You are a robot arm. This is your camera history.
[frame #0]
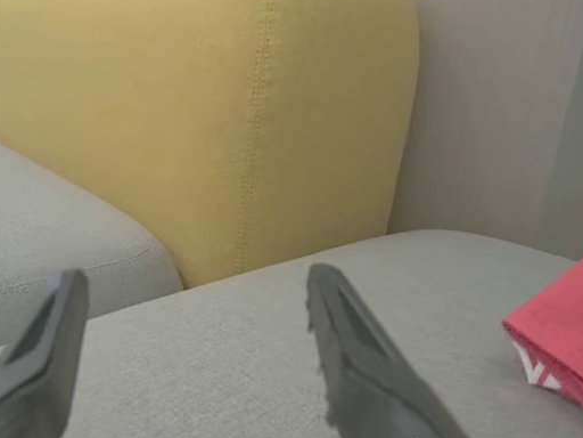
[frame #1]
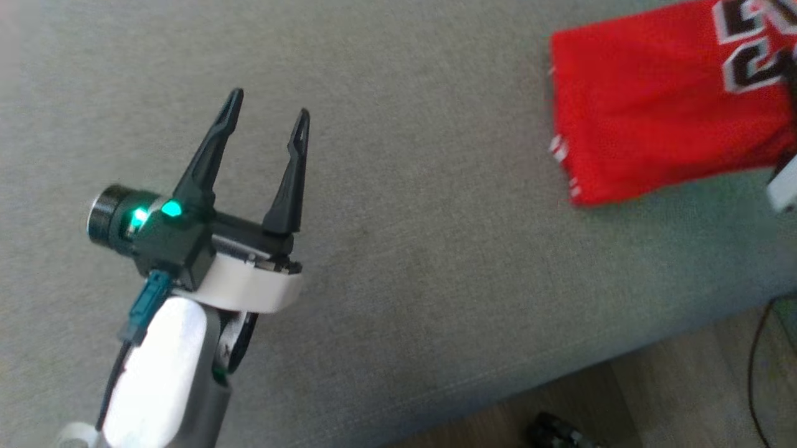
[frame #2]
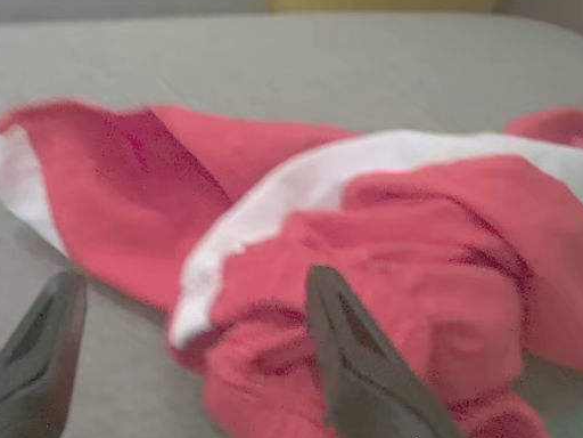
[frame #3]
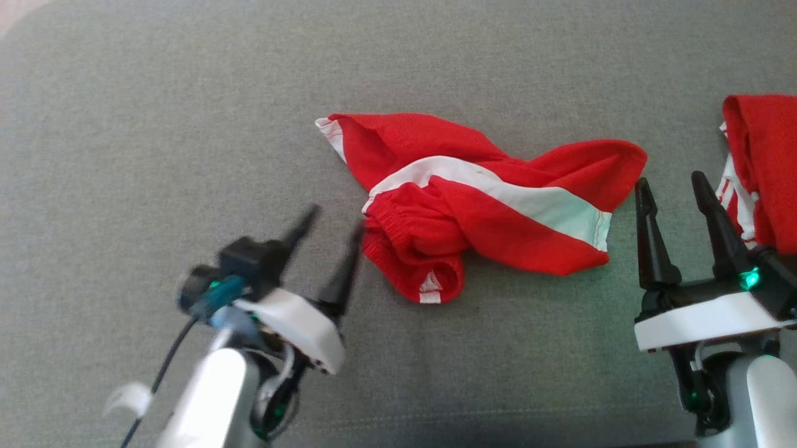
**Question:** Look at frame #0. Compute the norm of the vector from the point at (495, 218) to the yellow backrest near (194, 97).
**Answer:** A straight line from the point at (495, 218) to the yellow backrest near (194, 97) would be 41.6 centimetres long.

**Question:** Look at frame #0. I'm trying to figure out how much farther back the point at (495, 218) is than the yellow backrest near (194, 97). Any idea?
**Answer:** The offset in depth of the point at (495, 218) relative to the yellow backrest near (194, 97) is 13.5 centimetres.

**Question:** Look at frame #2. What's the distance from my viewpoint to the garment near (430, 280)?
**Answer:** From the lens, the garment near (430, 280) is about 14.6 centimetres away.

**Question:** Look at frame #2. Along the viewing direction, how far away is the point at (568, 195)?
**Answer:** The depth at the point at (568, 195) is 18.9 centimetres.

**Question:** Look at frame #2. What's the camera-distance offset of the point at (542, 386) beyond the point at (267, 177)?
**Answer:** The distance from the camera to the point at (542, 386) exceeds that to the point at (267, 177) by 3.6 centimetres.

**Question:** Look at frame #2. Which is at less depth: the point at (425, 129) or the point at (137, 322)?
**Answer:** Of the point at (425, 129) and the point at (137, 322), nearest the camera position is the point at (137, 322).

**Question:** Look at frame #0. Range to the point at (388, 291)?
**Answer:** The point at (388, 291) is at a depth of 47.4 centimetres.

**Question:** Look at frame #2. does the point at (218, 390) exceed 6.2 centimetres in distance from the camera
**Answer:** Yes.

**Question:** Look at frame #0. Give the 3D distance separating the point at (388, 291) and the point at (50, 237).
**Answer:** The point at (388, 291) and the point at (50, 237) are 34.4 centimetres apart.

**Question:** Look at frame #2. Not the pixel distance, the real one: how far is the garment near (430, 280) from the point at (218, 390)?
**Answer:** From the garment near (430, 280) to the point at (218, 390) it is 6.0 centimetres.

